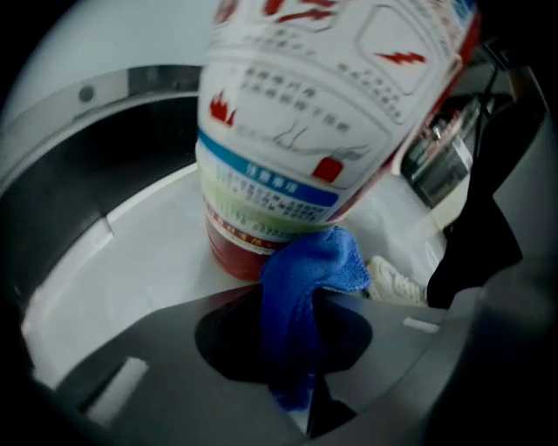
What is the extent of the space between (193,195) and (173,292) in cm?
19.9

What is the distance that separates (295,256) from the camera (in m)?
0.09

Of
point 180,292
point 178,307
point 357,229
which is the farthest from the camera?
point 357,229

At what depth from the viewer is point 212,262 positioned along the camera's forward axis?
19.9cm

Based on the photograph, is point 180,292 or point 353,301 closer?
point 353,301

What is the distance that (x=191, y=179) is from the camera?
0.28m

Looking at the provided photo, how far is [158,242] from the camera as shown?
17.9 centimetres

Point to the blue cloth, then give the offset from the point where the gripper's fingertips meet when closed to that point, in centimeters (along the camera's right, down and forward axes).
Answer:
(301, 288), offset (0.6, -1.0, -3.2)

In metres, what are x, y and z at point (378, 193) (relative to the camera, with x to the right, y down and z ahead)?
(0.560, -0.154, 0.628)

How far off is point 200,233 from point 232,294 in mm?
187

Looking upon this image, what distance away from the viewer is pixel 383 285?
0.21 meters

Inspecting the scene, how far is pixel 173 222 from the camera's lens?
209 mm

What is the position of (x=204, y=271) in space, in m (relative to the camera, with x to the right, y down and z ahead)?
(-0.120, 0.081, 0.187)

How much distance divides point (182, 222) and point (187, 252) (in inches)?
2.46

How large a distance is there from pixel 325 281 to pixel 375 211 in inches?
21.51

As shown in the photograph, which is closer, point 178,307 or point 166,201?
point 178,307

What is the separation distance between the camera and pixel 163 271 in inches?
6.31

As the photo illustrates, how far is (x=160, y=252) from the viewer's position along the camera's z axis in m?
0.17
